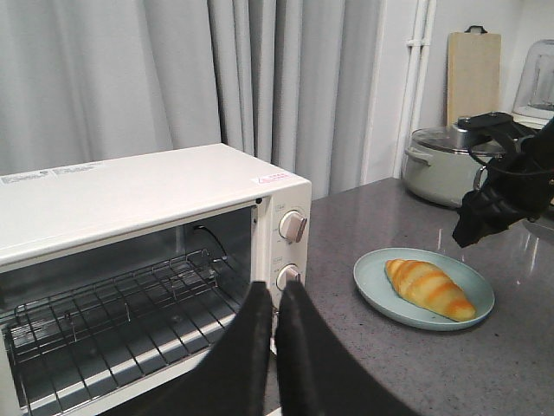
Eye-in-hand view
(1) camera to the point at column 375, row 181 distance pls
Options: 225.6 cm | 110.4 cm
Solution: 110.4 cm
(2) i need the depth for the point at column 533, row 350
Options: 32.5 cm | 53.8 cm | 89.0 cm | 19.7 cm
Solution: 53.8 cm
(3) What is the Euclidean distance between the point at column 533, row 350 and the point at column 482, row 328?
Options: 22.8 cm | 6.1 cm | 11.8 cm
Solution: 6.1 cm
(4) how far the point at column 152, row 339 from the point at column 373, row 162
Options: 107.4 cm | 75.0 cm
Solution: 75.0 cm
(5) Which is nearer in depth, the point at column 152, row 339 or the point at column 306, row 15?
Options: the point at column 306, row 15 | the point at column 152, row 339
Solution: the point at column 152, row 339
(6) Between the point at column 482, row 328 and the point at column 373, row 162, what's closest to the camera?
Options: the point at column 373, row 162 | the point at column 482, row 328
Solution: the point at column 482, row 328
